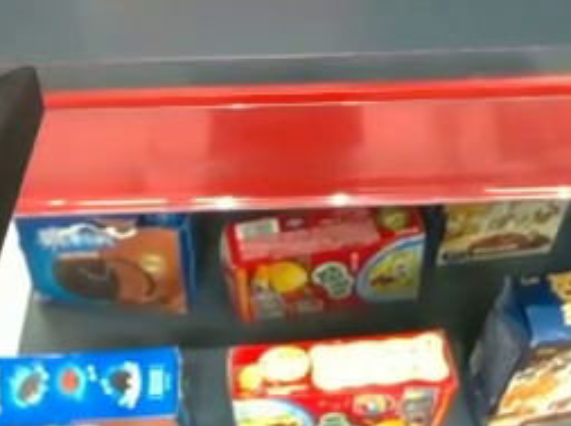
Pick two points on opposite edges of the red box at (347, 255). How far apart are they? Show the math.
Actual span ~ 14.5 cm
Edge pixels: (226, 271), (423, 246)
Apparent span = sqrt((423 - 226)**2 + (271 - 246)**2) = 199 px
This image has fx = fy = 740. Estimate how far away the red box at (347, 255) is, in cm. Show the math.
Distance = focal length * actual span / apparent span = 740 * 14.5 / 199 = 53.9 cm
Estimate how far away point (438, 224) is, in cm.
58.3
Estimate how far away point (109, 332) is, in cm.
59.2
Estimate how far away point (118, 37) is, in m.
0.233
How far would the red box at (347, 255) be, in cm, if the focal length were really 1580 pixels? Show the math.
Distance = focal length * actual span / apparent span = 1580 * 14.5 / 199 = 115.1 cm
